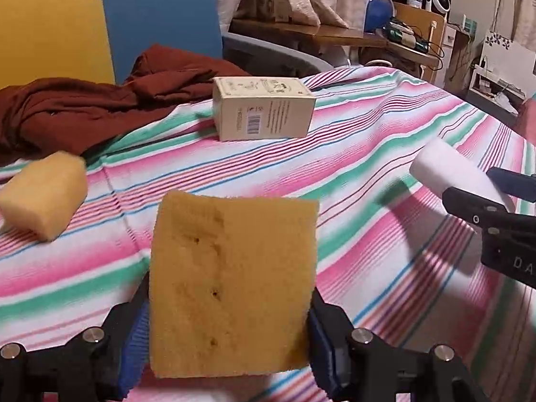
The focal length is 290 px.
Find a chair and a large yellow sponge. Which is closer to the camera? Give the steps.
Chair: at (89, 14), depth: about 63.9 cm
Large yellow sponge: at (233, 284), depth: about 9.5 cm
Depths: 9.5 < 63.9
Answer: large yellow sponge
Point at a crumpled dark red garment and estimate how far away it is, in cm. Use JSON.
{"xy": [56, 115], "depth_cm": 24.7}
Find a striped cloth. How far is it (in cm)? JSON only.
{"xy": [376, 133], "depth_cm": 32.0}
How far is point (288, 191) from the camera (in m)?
0.23
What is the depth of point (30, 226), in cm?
17.3
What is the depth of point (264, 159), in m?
0.27
